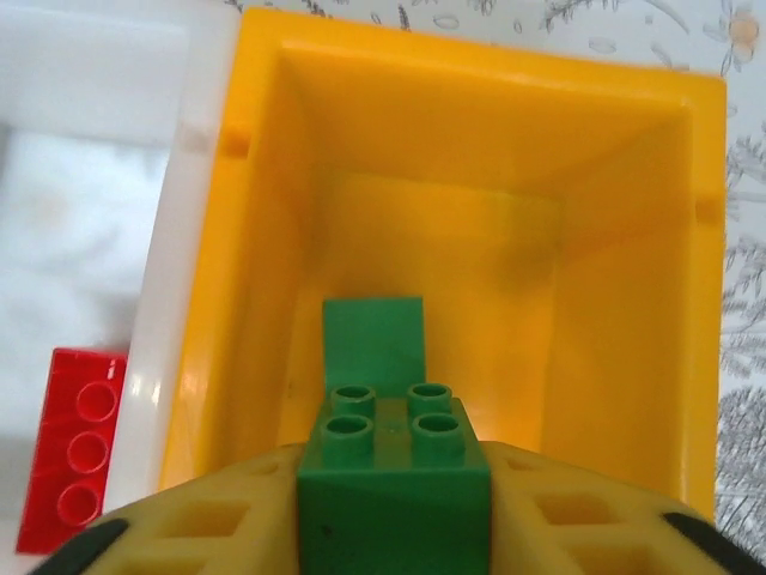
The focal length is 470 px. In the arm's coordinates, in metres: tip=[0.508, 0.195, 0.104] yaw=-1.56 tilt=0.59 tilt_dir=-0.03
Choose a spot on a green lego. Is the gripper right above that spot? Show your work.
Green lego: at (395, 480)
Spot straight below the gripper: (392, 465)
Offset right in the picture ~ 0.000 m
Offset up in the picture ~ 0.002 m
Picture right, in the arm's axes = (cos(yaw), sin(yaw)) = (cos(-1.56), sin(-1.56)) = (0.011, -1.000)
Picture up, in the arm's axes = (-sin(yaw), cos(yaw)) = (1.000, 0.011)
Move = offset right * picture right + offset up * picture up = 0.000 * (0.011, -1.000) + 0.002 * (1.000, 0.011) = (0.002, 0.000) m
New position = tip + move = (0.508, 0.195) + (0.002, 0.000) = (0.510, 0.195) m
Distance to move = sqrt(0.002**2 + 0.000**2) = 0.002 m
Lined up (within 0.02 m)? 0.002 < 0.02, so yes
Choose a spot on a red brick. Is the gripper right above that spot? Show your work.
Red brick: at (78, 455)
Spot straight below the gripper: (392, 465)
Offset right in the picture ~ -0.099 m
Offset up in the picture ~ -0.009 m (measured in the arm's xy plane; from this camera angle, the point appears above the landing spot)
Picture right, in the arm's axes = (cos(yaw), sin(yaw)) = (cos(-1.56), sin(-1.56)) = (0.011, -1.000)
Picture up, in the arm's axes = (-sin(yaw), cos(yaw)) = (1.000, 0.011)
Move = offset right * picture right + offset up * picture up = -0.099 * (0.011, -1.000) + (-0.009) * (1.000, 0.011) = (-0.010, 0.099) m
New position = tip + move = (0.508, 0.195) + (-0.010, 0.099) = (0.498, 0.294) m
Distance to move = sqrt((-0.010)**2 + 0.099**2) = 0.100 m
Lined up (within 0.02 m)? 0.100 >= 0.02, so no
